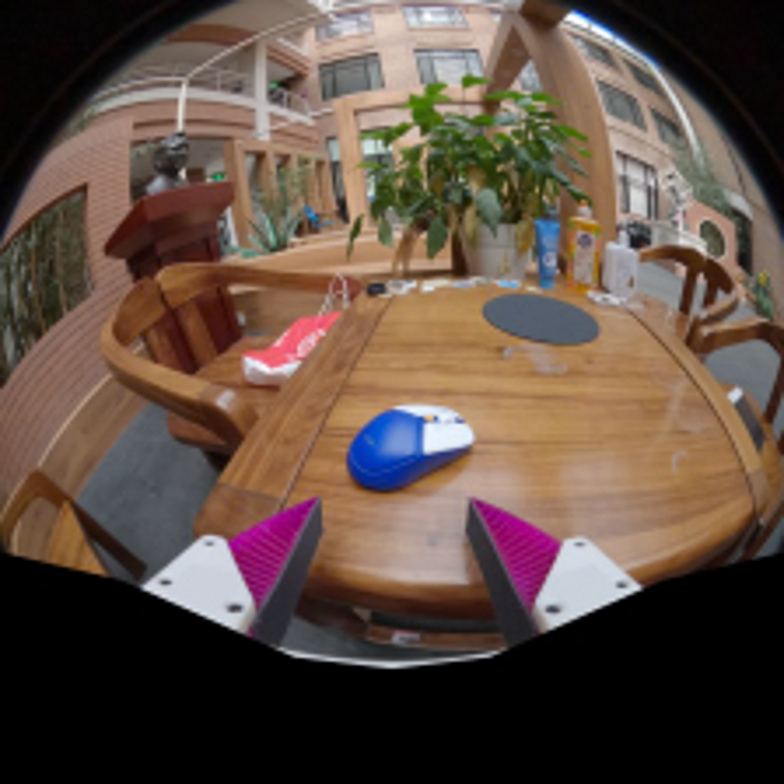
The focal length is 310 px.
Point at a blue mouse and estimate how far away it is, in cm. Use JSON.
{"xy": [400, 446], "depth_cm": 22.9}
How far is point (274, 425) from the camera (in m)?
0.31
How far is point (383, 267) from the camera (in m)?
1.72
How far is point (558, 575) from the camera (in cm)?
7.7
